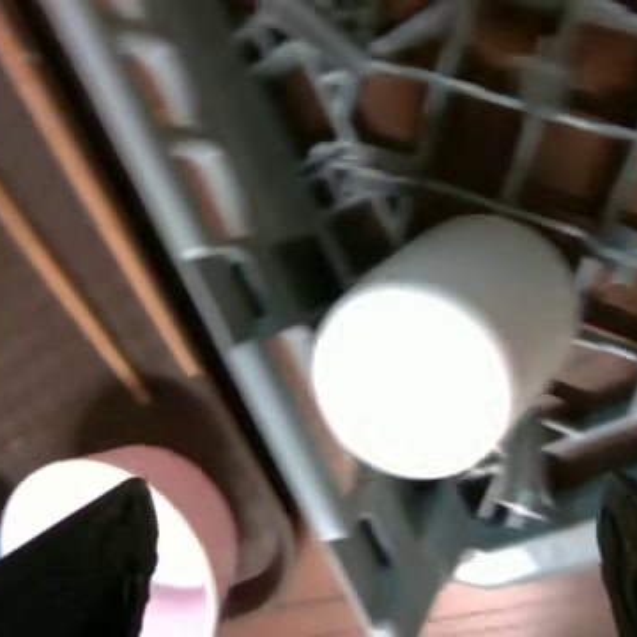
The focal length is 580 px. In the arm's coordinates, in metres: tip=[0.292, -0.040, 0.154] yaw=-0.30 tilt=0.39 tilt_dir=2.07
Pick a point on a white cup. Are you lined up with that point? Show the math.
White cup: at (445, 338)
Going straight down, the gripper lands at: (431, 415)
Gap right in the image: about 0.004 m
Gap up in the image: about 0.022 m
Image right, in the arm's axes = (cos(yaw), sin(yaw)) = (cos(-0.30), sin(-0.30)) = (0.955, -0.296)
Image up, in the arm's axes = (-sin(yaw), cos(yaw)) = (0.296, 0.955)
Move = gap right * image right + gap up * image up = 0.004 * (0.955, -0.296) + 0.022 * (0.296, 0.955) = (0.010, 0.020) m
Goal = tip + move = (0.292, -0.040) + (0.010, 0.020) = (0.302, -0.020) m
Distance to move = sqrt(0.010^2 + 0.020^2) = 0.022 m
Lined up (within 0.02 m)? 0.022 >= 0.02, so no
